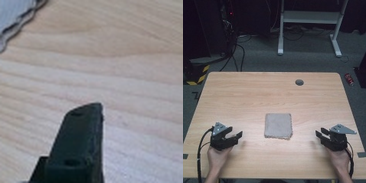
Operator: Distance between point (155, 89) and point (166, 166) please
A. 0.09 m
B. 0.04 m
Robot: B
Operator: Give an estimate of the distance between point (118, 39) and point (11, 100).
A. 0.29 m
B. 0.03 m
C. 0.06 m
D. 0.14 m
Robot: C
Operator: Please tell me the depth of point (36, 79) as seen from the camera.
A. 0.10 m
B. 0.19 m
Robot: B
